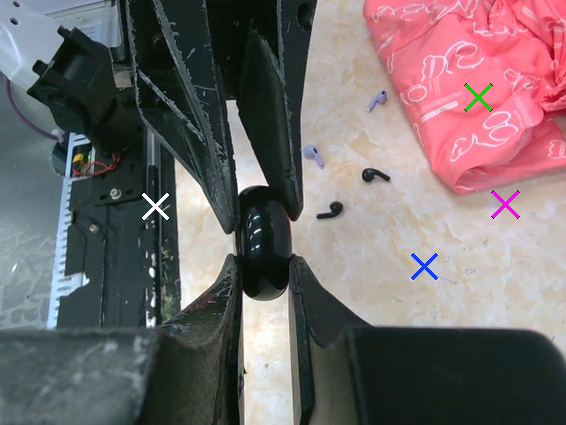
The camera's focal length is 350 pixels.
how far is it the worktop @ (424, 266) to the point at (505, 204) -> 11.7 cm
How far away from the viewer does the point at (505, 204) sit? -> 37.9 cm
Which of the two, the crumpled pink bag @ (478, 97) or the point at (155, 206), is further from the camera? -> the point at (155, 206)
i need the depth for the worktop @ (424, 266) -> 36.6 cm
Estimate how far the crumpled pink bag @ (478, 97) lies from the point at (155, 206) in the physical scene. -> 39.1 cm
